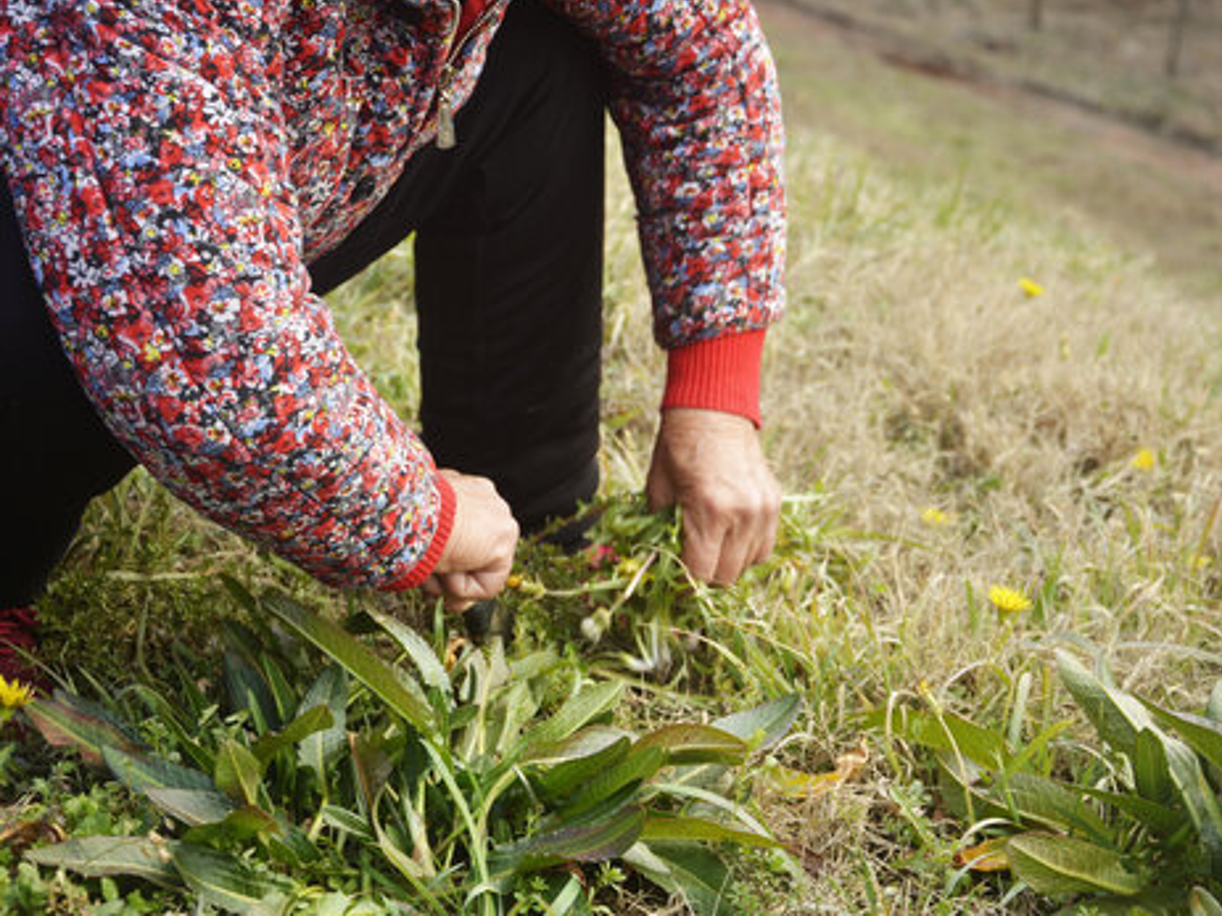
point 1017,481 behind point 1093,616 (depth) (feet): 1
camera depth of the red ribbed cuff at pixel 434,542 (feet): 4
dist point 745,188 to point 1017,481 (feet): 2
point 521,112 z-depth (feet): 5
point 745,188 depth (from camera) (feet): 5
